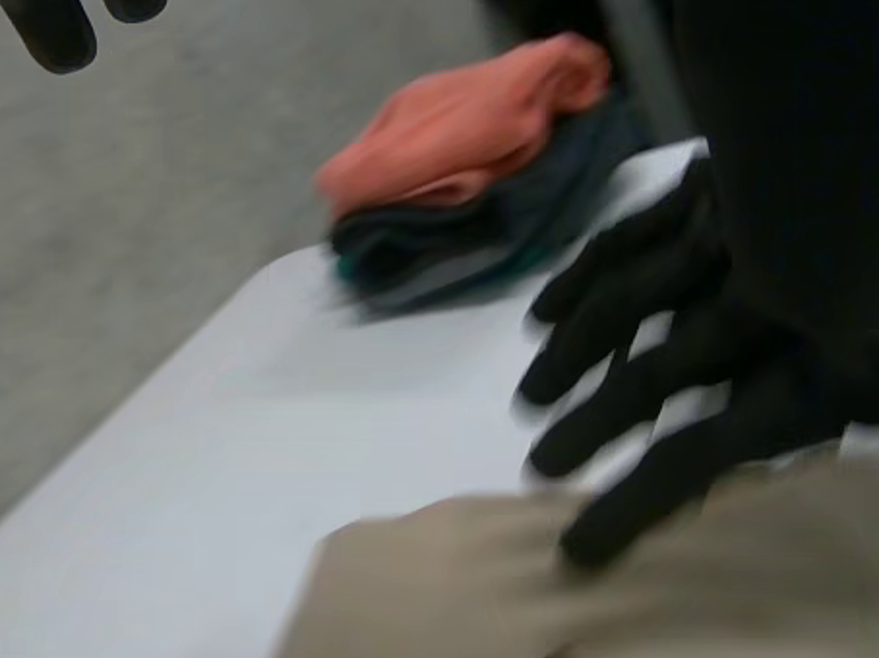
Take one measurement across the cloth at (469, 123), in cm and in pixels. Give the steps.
Physical size ≈ 25.6 cm
Opposite edges: (331, 207), (598, 46)
Apparent size = sqrt((598 - 331)^2 + (207 - 46)^2) = 312 px
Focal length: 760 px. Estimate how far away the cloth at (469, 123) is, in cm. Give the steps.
Depth = focal length * physical size / apparent size = 760 * 25.6 / 312 = 62.4 cm
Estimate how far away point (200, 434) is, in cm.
60.8
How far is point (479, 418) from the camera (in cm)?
44.9
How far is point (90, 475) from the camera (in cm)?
64.1
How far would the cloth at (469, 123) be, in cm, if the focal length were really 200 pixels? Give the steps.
Depth = focal length * physical size / apparent size = 200 * 25.6 / 312 = 16.4 cm
